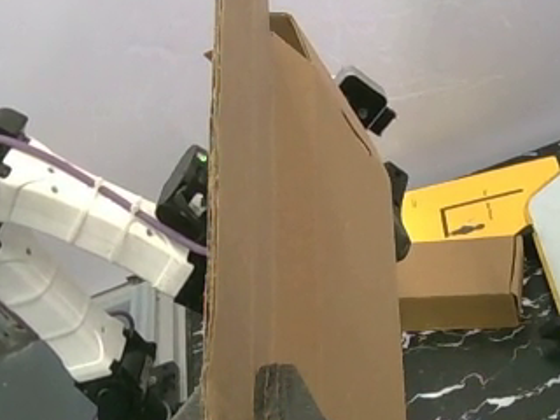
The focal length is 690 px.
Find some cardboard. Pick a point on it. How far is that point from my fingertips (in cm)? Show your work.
Where the fingertips would meet: pixel (254, 372), depth ~ 14.9 cm
Cardboard: pixel (462, 284), depth ~ 76.9 cm
Ahead = object depth - fingertip depth = 76.9 - 14.9 = 62.0 cm
Right of the fingertips ~ 19.9 cm
Down from the fingertips ~ -2.9 cm
Straight-line distance = sqrt(ahead**2 + right**2 + down**2) = sqrt(62.0**2 + 19.9**2 + (-2.9)**2) = 65.2 cm
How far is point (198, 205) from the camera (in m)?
0.56
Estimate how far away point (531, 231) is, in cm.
82.1
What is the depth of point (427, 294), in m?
0.78
